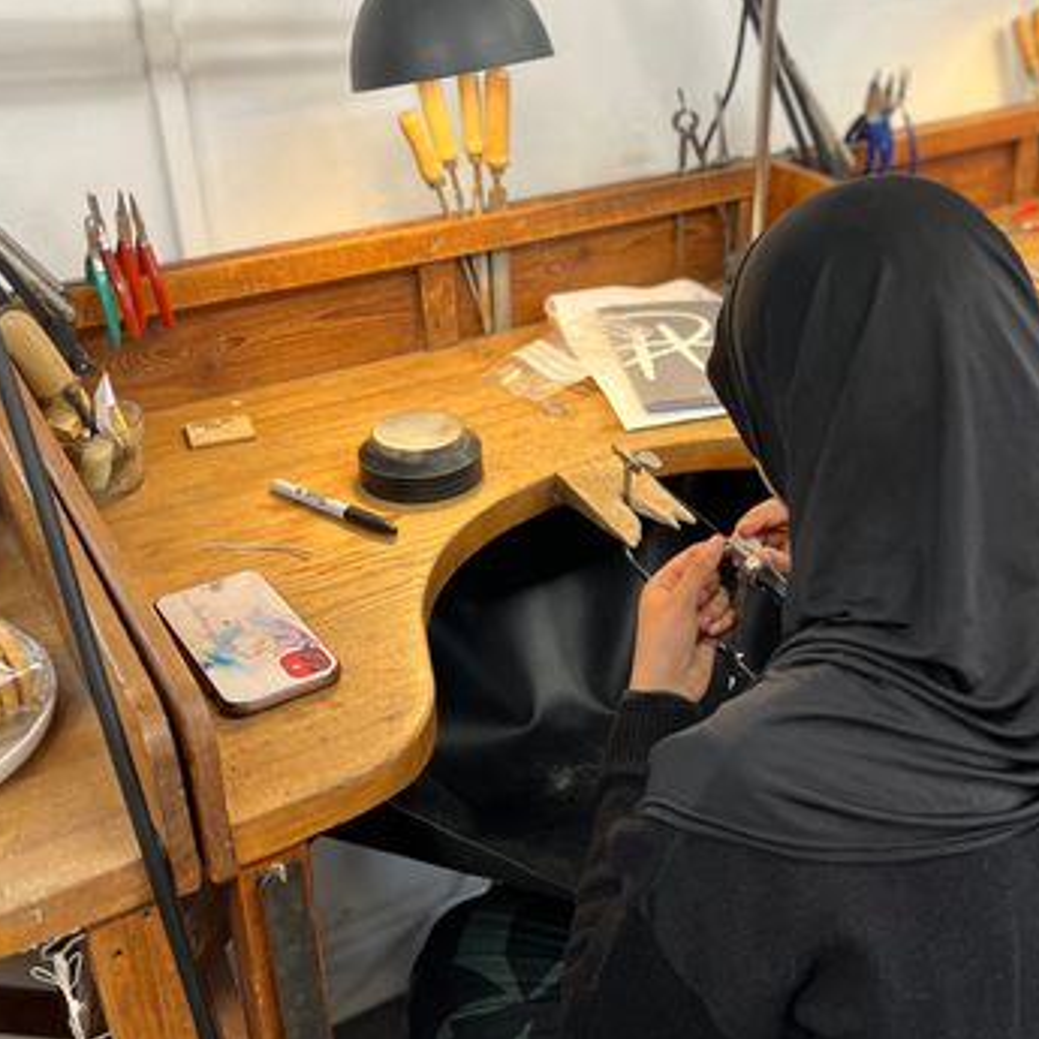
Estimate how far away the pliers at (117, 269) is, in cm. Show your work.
Opposite edges: (96, 195), (118, 340)
True span across the view ~ 13.7 cm
Span in the image = sqrt((118 - 96)**2 + (340 - 195)**2) = 147 px
Focal length ~ 1390 px
Depth = focal length * true span / span in the image = 1390 * 13.7 / 147 = 129.5 cm
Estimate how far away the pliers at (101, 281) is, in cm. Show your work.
Opposite edges: (87, 215), (114, 347)
True span across the view ~ 12.5 cm
Span in the image = sqrt((114 - 87)**2 + (347 - 215)**2) = 135 px
Depth = focal length * true span / span in the image = 1390 * 12.5 / 135 = 128.7 cm
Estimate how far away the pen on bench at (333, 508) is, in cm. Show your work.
Opposite edges: (270, 487), (398, 531)
True span across the view ~ 11.8 cm
Span in the image = sqrt((398 - 270)**2 + (531 - 487)**2) = 135 px
Depth = focal length * true span / span in the image = 1390 * 11.8 / 135 = 121.5 cm
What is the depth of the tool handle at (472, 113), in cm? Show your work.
Opposite edges: (469, 74), (476, 162)
True span across the view ~ 9.2 cm
Span in the image = sqrt((476 - 469)**2 + (162 - 74)**2) = 88 px
Depth = focal length * true span / span in the image = 1390 * 9.2 / 88 = 145.3 cm
